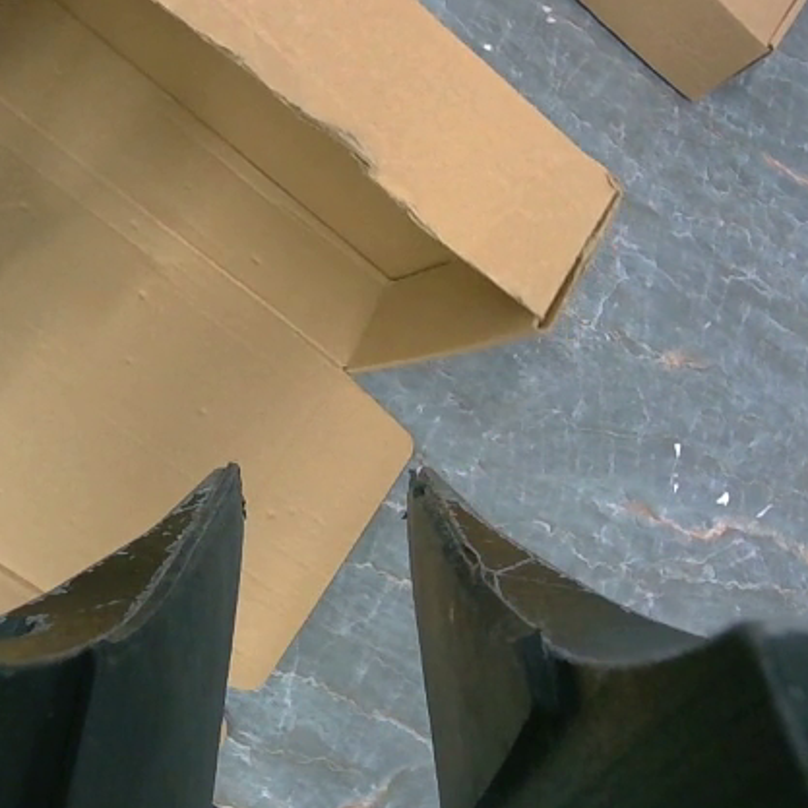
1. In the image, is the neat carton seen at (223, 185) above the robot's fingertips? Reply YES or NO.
YES.
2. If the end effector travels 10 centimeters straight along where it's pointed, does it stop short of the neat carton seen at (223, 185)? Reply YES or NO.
YES.
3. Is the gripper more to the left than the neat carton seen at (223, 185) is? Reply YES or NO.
NO.
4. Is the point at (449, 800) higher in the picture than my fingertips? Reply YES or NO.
NO.
